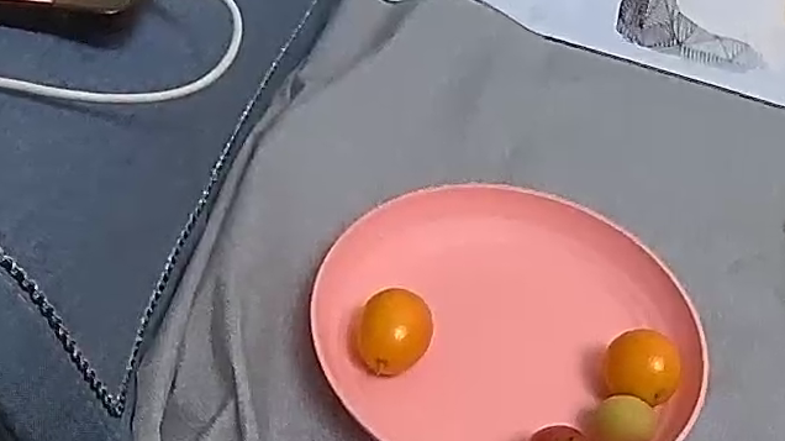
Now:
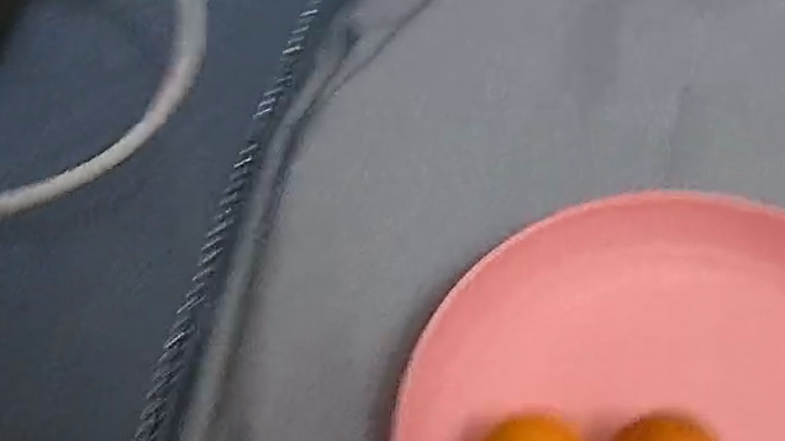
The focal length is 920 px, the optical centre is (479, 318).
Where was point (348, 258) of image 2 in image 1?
[291, 206]
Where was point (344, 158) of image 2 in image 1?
[292, 152]
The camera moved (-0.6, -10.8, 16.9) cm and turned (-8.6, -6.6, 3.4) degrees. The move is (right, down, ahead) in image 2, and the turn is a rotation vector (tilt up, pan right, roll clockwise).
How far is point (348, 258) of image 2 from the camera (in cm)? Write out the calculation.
In image 1: (291, 206)
Lens distortion: small
With the camera's turn undone = (291, 206) rotated by (8.6, 6.6, -3.4) degrees = (385, 74)
Shift in y = 74 - 258 = -184 px
Pixels from centre = 74 - 318 = -244 px
Depth = (focal length * move down - pixels from centre * move ahead) / shift = (920 * (-10.8) - (-244) * 16.9) / (-184) = (-9936 - (-4123.6)) / (-184) = -5812.4 / (-184) = 31.6 cm
